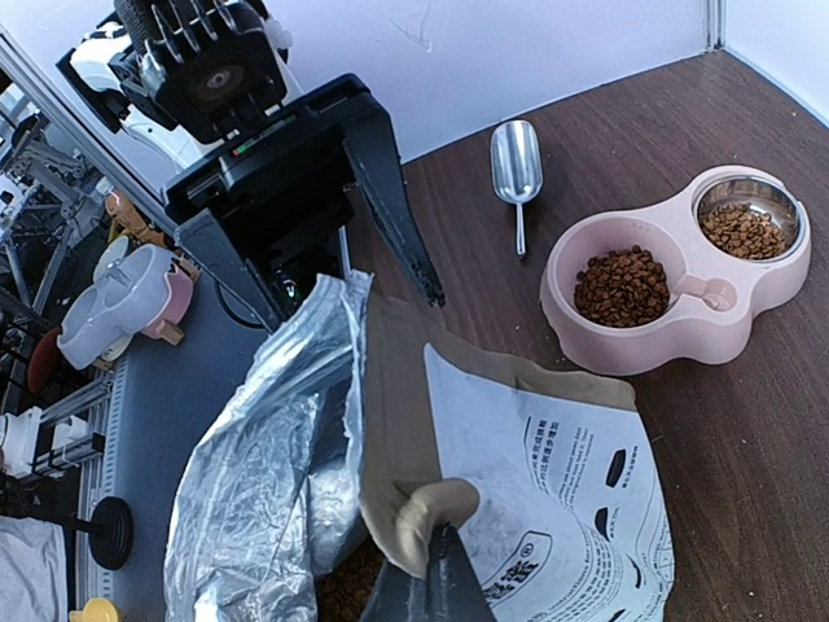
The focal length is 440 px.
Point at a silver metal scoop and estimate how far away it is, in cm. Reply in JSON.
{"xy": [516, 158], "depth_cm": 47.7}
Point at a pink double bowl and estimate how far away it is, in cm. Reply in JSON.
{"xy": [720, 290], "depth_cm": 32.1}
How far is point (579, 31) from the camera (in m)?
0.555
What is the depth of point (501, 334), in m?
0.434
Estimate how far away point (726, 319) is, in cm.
30.2
